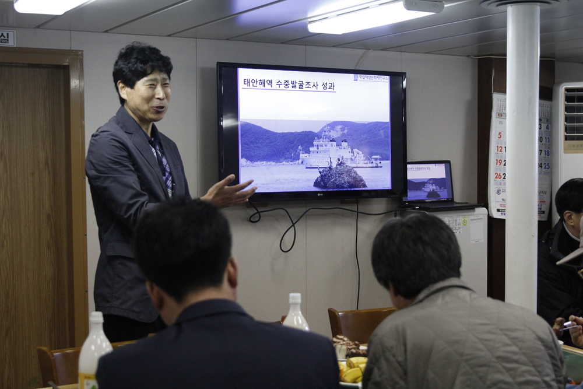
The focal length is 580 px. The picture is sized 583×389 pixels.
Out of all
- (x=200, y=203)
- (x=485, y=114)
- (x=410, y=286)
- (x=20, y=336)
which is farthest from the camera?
(x=485, y=114)

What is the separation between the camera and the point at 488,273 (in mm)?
4812

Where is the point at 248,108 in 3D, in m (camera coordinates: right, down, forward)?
(-0.29, -0.59, 3.95)

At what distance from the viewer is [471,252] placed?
4.46 meters

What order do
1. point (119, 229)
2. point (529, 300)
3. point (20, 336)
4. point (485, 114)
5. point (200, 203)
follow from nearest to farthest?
point (200, 203) < point (119, 229) < point (529, 300) < point (20, 336) < point (485, 114)

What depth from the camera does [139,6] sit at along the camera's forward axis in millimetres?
3082

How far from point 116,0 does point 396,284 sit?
2309 millimetres

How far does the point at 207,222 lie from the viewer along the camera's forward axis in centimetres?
101

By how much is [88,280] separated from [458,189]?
294 centimetres

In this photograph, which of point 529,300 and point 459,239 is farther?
point 459,239

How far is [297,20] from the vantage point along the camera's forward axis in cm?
345

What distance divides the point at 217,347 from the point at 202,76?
3.29 meters

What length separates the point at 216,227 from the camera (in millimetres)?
1019

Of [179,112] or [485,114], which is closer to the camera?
[179,112]

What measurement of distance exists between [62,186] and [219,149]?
105 centimetres

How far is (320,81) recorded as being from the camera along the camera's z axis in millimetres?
4148

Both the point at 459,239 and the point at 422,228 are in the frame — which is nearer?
the point at 422,228

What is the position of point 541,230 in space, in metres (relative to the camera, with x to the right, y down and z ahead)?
(2.11, 0.30, 4.89)

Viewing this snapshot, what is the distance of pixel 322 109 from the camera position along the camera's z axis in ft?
13.7

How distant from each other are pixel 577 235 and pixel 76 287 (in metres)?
2.95

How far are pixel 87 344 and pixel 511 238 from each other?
7.64ft

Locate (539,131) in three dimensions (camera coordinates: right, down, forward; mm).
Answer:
(2049, -520, 4789)

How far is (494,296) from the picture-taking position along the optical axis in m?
4.81
